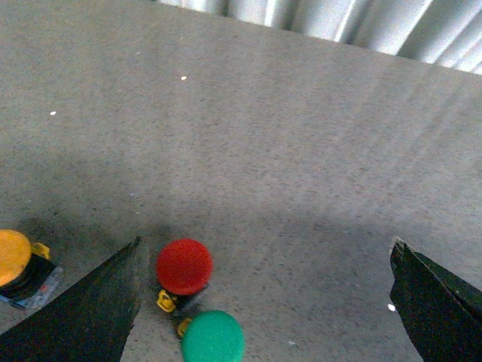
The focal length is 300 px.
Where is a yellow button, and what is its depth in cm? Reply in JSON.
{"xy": [14, 256], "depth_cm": 18.3}
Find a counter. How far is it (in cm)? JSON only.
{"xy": [302, 136], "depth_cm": 39.3}
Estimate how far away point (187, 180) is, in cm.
32.0
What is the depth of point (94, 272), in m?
0.080
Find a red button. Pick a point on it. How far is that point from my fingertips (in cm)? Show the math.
Where the fingertips would meet: pixel (267, 248), depth ≈ 10.2 cm
Red button: pixel (184, 265), depth ≈ 19.6 cm
Forward = object depth - fingertip depth = 19.6 - 10.2 = 9.4 cm
Right of the fingertips ≈ -4.6 cm
Down from the fingertips ≈ 3.1 cm
Total distance = √(forward² + right² + down²) = √(9.4² + (-4.6)² + 3.1²) = 10.9 cm
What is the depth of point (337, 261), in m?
0.296
